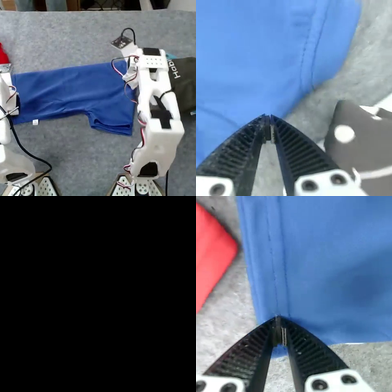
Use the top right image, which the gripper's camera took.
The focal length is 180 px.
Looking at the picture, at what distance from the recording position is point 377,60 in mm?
148

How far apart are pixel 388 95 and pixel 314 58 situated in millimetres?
70

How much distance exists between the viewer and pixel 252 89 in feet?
0.489

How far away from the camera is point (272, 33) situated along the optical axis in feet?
0.452

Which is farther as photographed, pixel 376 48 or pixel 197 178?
pixel 376 48

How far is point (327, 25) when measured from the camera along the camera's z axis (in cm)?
13.5

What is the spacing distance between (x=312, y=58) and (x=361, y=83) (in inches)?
1.83

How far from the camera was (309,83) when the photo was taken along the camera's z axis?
0.491ft

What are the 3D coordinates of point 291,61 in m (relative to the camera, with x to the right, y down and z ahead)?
(-0.002, -0.029, 0.145)

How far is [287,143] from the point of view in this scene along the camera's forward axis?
0.104 meters

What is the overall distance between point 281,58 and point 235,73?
0.127 feet

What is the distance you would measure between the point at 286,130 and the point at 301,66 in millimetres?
55

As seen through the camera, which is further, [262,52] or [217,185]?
[262,52]

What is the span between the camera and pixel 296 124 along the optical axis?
0.535 ft

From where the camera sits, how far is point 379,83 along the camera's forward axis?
0.155 metres

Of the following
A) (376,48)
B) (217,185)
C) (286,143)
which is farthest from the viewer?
(376,48)

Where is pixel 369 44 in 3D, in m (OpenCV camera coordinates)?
(0.058, -0.041, 0.144)

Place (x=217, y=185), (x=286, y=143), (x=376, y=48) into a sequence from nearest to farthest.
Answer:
1. (x=217, y=185)
2. (x=286, y=143)
3. (x=376, y=48)

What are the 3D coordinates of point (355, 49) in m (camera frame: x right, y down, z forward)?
(0.047, -0.038, 0.145)

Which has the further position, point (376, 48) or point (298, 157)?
point (376, 48)

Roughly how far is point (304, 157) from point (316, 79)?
73 millimetres

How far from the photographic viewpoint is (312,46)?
0.460ft

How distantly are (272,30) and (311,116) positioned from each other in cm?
7.8
